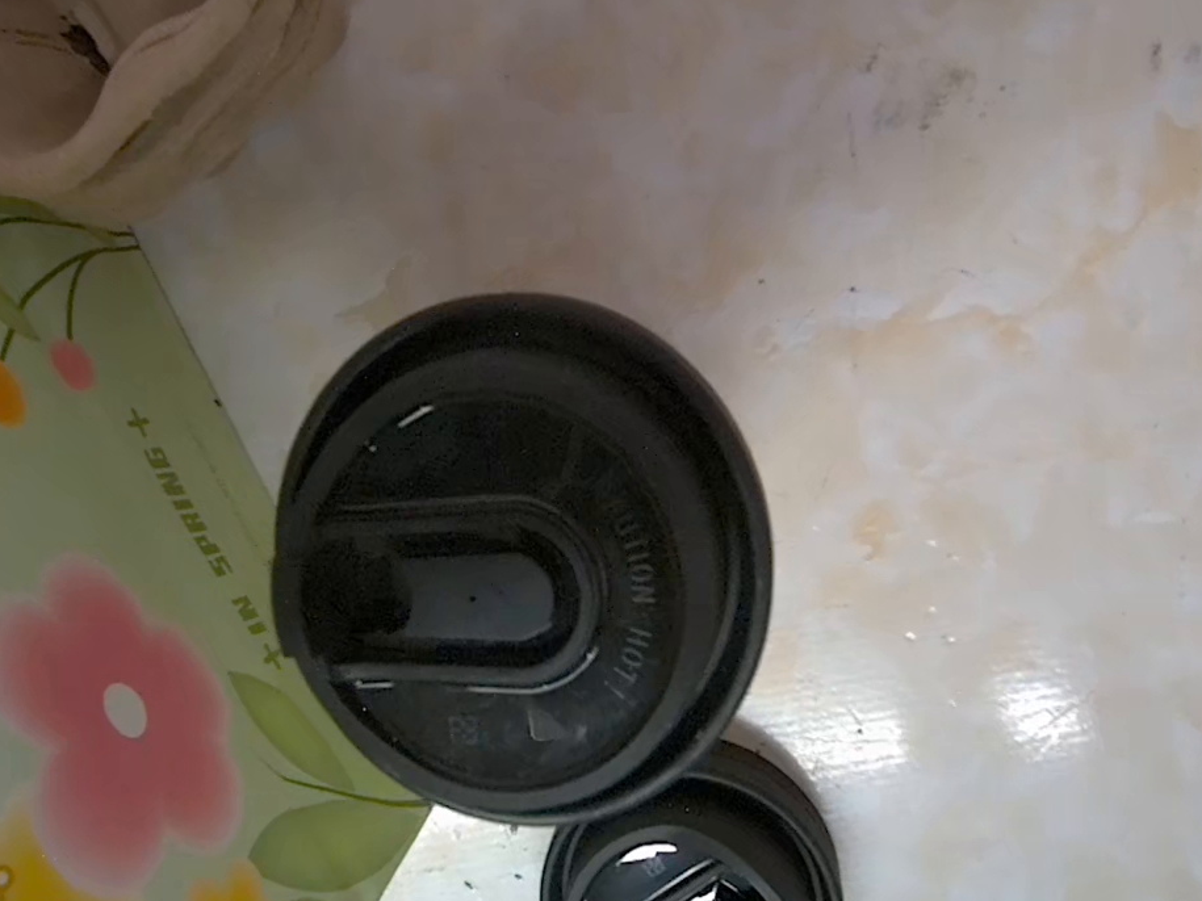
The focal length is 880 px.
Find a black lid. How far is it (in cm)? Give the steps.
Pixel: (524, 560)
Opposite edges: (276, 538), (769, 577)
Span in the image = sqrt((769 - 276)**2 + (577 - 538)**2) = 495 px
Real span ~ 8.0 cm
Depth = focal length * real span / span in the image = 880 * 8.0 / 495 = 14.2 cm
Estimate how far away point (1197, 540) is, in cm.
23.5
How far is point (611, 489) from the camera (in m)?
0.14
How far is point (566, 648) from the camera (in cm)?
14.1
